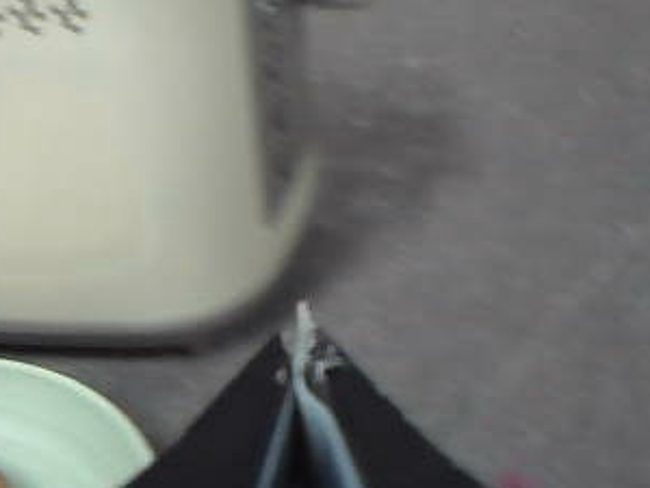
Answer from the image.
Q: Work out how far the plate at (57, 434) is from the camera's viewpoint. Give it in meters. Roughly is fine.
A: Its depth is about 0.33 m.
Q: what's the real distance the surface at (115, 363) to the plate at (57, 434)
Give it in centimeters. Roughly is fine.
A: That's roughly 5 cm.
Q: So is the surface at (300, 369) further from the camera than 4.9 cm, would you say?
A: Yes.
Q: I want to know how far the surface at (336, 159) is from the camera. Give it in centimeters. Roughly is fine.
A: Around 51 cm.
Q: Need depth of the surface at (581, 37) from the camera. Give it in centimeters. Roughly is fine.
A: About 62 cm.
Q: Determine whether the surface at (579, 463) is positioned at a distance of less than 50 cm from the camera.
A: Yes.
